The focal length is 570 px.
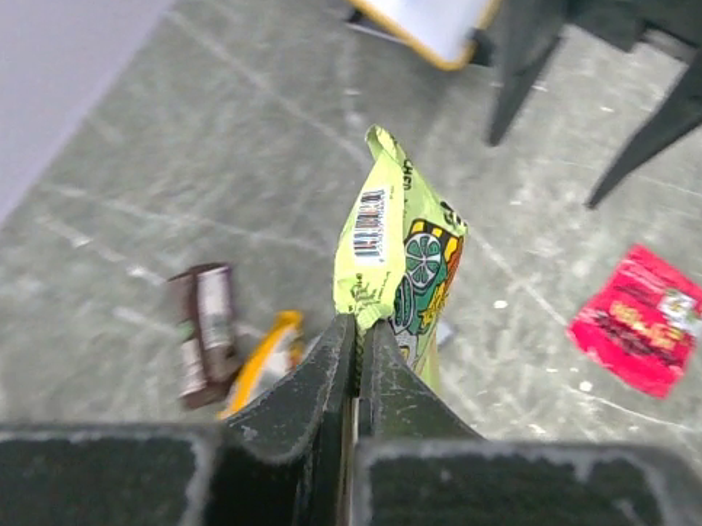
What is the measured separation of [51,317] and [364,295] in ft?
1.609

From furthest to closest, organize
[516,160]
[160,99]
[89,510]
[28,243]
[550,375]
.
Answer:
[160,99] → [28,243] → [516,160] → [550,375] → [89,510]

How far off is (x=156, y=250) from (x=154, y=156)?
0.351ft

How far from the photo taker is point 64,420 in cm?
50.8

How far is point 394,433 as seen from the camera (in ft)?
0.251

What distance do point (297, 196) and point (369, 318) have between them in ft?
1.376

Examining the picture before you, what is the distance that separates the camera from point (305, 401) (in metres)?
0.090

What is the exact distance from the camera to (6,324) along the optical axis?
1.812ft

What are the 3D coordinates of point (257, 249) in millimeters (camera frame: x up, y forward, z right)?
(13, 537, -86)

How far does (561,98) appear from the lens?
1.778 ft

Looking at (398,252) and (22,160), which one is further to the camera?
(22,160)

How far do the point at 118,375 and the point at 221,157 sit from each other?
0.229m

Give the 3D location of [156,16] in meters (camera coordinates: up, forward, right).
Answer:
(0.282, 0.663, -0.222)

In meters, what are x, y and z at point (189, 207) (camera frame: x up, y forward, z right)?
(0.055, 0.566, -0.156)

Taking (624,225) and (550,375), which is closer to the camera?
(550,375)

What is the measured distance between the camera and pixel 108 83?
2.099ft

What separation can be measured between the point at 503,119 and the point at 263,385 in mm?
273

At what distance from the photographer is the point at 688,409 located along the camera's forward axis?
42.5cm

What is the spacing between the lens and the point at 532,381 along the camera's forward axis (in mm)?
453

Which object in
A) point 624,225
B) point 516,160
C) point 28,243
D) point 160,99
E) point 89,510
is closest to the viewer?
point 89,510

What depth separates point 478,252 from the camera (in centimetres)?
49.9

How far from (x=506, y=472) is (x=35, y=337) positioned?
595 millimetres

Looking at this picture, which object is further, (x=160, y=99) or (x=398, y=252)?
(x=160, y=99)
